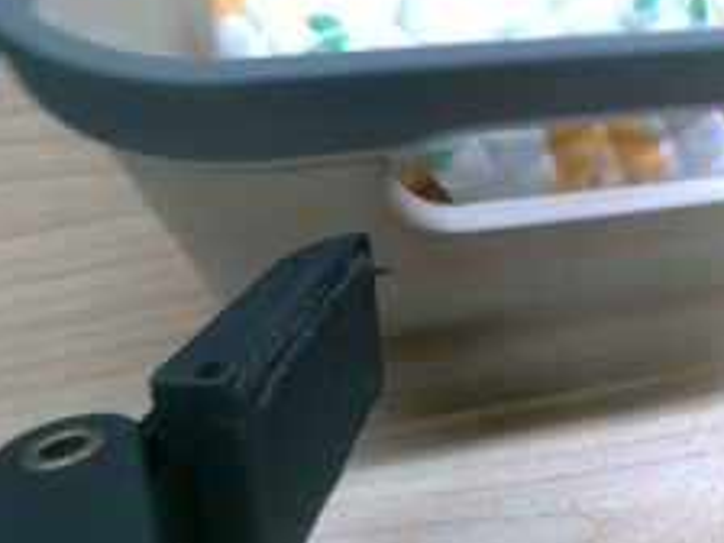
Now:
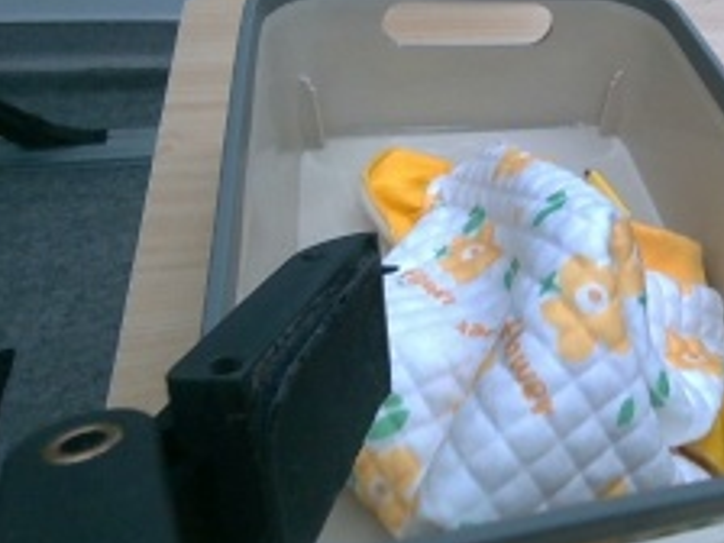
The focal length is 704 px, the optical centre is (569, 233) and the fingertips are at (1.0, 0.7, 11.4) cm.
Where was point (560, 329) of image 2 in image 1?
out of view
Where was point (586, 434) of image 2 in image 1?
[592, 18]
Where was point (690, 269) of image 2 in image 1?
out of view
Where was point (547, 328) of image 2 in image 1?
out of view
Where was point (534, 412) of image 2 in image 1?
out of view
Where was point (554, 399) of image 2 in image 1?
out of view
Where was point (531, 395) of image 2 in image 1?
out of view
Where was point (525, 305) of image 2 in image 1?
out of view
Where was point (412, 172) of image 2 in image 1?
out of view
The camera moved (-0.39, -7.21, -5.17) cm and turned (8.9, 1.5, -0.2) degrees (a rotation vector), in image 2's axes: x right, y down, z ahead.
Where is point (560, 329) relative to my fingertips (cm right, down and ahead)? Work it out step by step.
In image 1: out of view, so can't triangulate
Depth by eye ≈ 18.7 cm
Right of the camera = (x - centre x) · depth / focal length = (560 - 569) · 18.7 / 704 = -0.2 cm
Down from the camera = (y - centre y) · depth / focal length = (329 - 233) · 18.7 / 704 = 2.5 cm
From the fingertips = (right, down, depth) - fingertips = (-0.2, 2.5, 18.7) - (1.0, 0.7, 11.4) = (-1.2, 1.8, 7.3) cm
Between the fingers? no
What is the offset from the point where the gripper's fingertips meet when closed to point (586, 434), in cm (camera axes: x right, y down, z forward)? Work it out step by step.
In image 1: (592, 18)
Lens distortion: small
Corrected for the turn = (592, 18) rotated by (-8.9, -1.5, 0.2) degrees = (574, 133)
Parallax in y = 133 - 434 = -301 px
Pixels from centre = 133 - 233 = -100 px
Depth = (focal length · move down - pixels from centre · move ahead) / parallax = (704 · (-7.21) - (-100) · (-5.17)) / (-301) = (-5075.84 - 517) / (-301) = -5592.84 / (-301) = 18.6 cm
Right of the camera = (x - centre x) · depth / focal length = (586 - 569) · 18.6 / 704 = 0.4 cm
Down from the camera = (y - centre y) · depth / focal length = (434 - 233) · 18.6 / 704 = 5.3 cm
From the fingertips = (right, down, depth) - fingertips = (0.4, 5.3, 18.6) - (1.0, 0.7, 11.4) = (-0.6, 4.6, 7.2) cm
Between the fingers? no
